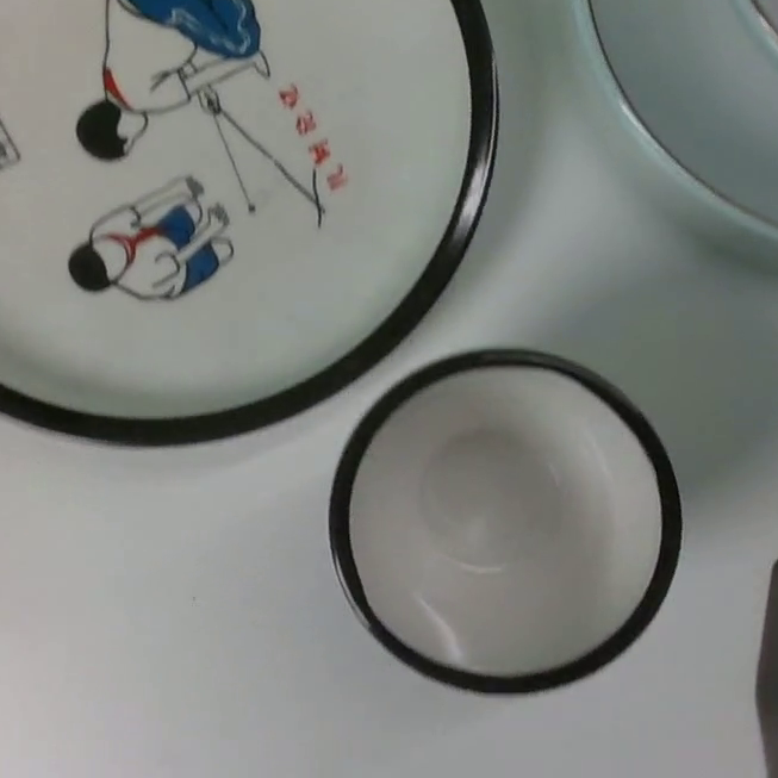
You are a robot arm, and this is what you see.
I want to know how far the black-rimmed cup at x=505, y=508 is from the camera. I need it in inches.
11.8 in

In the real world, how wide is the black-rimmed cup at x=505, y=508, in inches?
3.0 in

